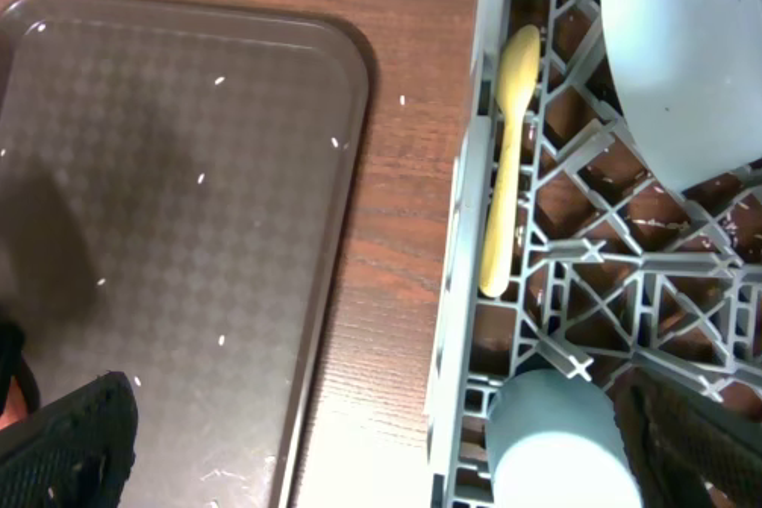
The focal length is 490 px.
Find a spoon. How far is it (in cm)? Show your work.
Location: (521, 50)
Endpoints: (487, 294), (525, 25)
Apparent size = sqrt((525 - 487)^2 + (294 - 25)^2) = 272 px
True size: about 15.7 cm
Distance from the camera = focal length * true size / apparent size = 490 * 15.7 / 272 = 28.3 cm
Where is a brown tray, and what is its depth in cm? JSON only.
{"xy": [155, 176], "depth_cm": 35.1}
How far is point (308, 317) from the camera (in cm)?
32.6
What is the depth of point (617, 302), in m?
0.283
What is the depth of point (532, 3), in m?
0.309
